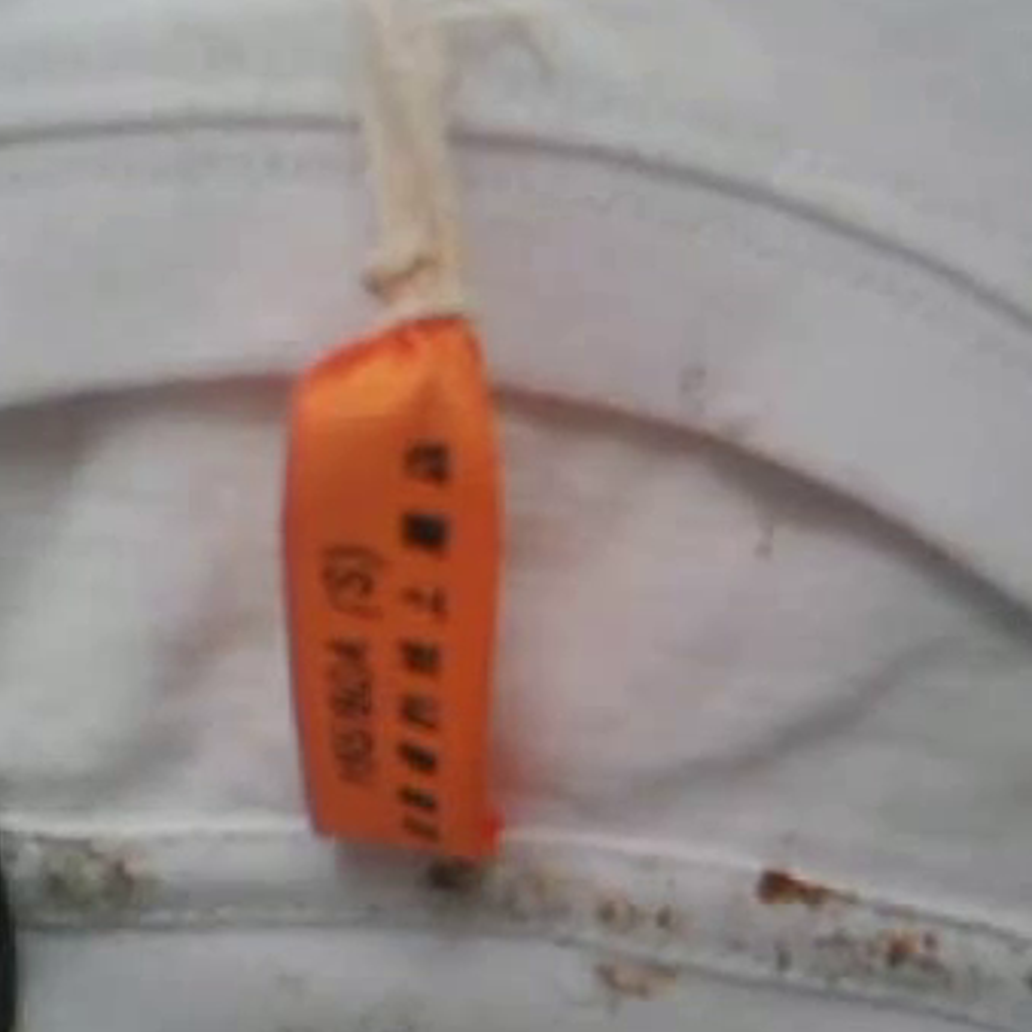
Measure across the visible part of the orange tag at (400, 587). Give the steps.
Real span ≈ 1.6 cm
Opposite edges: (287, 587), (497, 587)
Span in the image = 497 − 287 = 210 px
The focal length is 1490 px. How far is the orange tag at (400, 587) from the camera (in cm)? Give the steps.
Distance = focal length × real span ÷ span in the image = 1490 × 1.6 ÷ 210 = 11.4 cm
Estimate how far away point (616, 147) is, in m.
0.110
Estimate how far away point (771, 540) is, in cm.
12.0
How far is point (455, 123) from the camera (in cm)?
10.9
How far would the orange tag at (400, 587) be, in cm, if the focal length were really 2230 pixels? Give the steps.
Distance = focal length × real span ÷ span in the image = 2230 × 1.6 ÷ 210 = 17.0 cm
